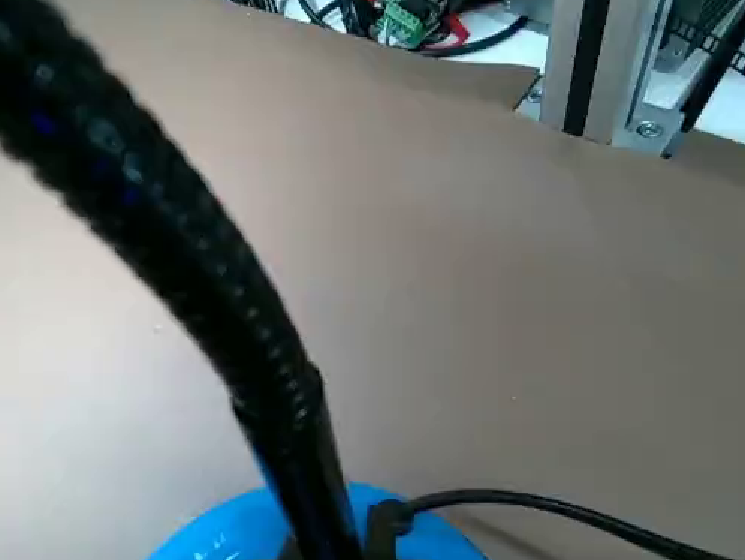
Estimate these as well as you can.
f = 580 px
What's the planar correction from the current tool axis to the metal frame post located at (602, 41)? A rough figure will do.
Right: 99mm, up: 161mm
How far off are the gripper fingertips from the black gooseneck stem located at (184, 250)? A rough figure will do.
121mm
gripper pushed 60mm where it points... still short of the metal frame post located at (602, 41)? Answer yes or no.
Yes
